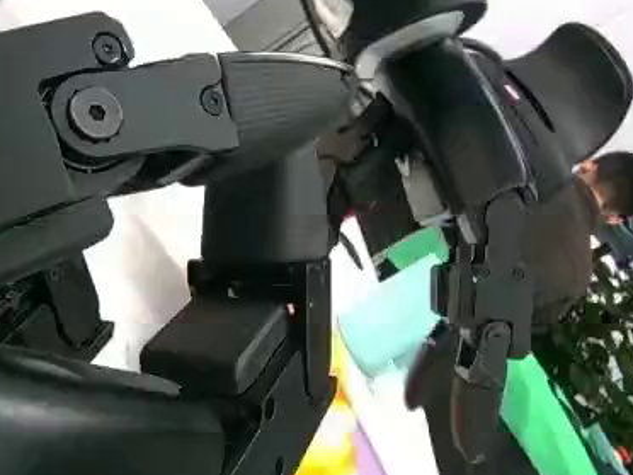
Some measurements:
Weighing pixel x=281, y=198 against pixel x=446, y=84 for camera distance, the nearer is pixel x=281, y=198.
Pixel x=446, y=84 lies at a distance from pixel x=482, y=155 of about 2.9 centimeters.
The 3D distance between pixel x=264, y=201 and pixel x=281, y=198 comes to 0.4 centimeters.
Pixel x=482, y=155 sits 24.0 centimeters from the camera.
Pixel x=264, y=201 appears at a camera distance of 13.9 centimeters.
